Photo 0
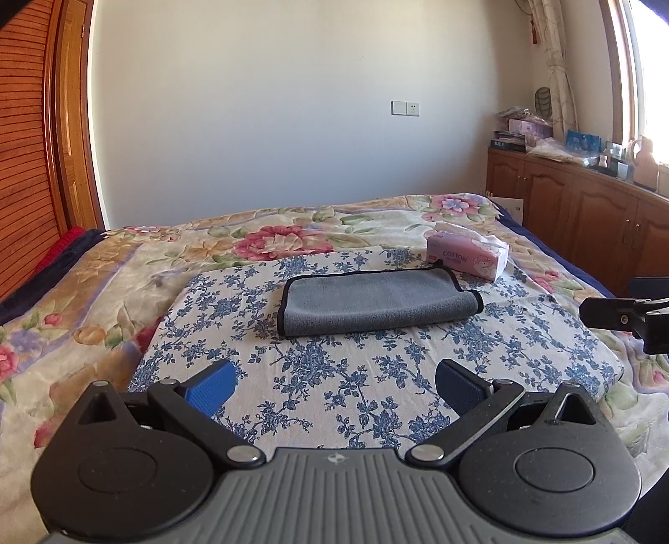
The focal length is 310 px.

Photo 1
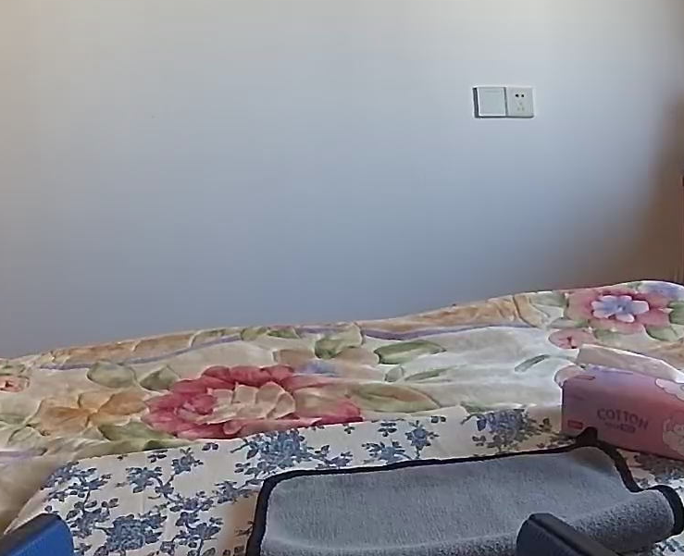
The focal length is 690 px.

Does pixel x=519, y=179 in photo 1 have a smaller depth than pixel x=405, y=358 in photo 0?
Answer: no
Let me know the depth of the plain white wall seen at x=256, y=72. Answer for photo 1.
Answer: 178 centimetres
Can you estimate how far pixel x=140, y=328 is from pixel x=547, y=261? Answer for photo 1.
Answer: 118 centimetres
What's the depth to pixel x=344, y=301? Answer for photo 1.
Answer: 190 centimetres
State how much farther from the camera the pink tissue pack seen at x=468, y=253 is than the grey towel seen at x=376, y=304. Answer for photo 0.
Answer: 8 centimetres
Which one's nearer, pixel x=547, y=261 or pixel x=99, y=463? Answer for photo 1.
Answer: pixel x=99, y=463
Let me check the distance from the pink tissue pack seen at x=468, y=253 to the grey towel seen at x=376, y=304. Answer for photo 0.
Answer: 23 centimetres
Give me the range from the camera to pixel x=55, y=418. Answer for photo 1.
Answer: 81 centimetres
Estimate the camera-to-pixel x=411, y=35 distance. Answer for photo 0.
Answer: 136 centimetres
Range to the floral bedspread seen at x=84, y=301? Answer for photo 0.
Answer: 51 centimetres
